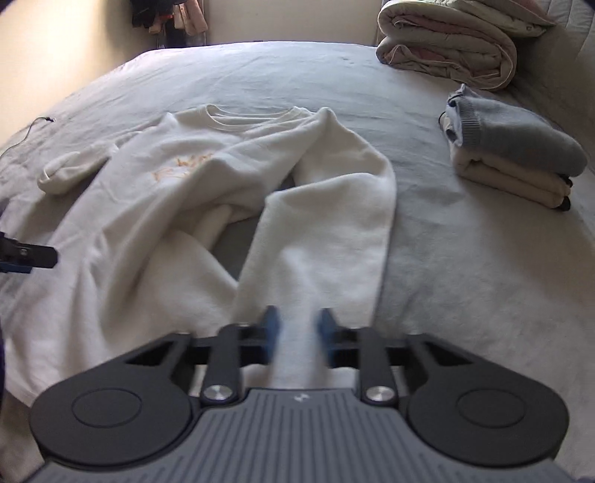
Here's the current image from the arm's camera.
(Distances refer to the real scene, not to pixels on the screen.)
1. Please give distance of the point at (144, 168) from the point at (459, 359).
Roughly 35.7 centimeters.
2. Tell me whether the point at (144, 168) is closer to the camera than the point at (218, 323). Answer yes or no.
No.
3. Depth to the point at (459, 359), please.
Roughly 6.9 centimeters.
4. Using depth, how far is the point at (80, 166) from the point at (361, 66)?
Roughly 76.7 centimeters.
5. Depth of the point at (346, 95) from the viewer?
Roughly 47.1 centimeters.
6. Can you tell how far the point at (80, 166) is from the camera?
Roughly 26.7 centimeters.
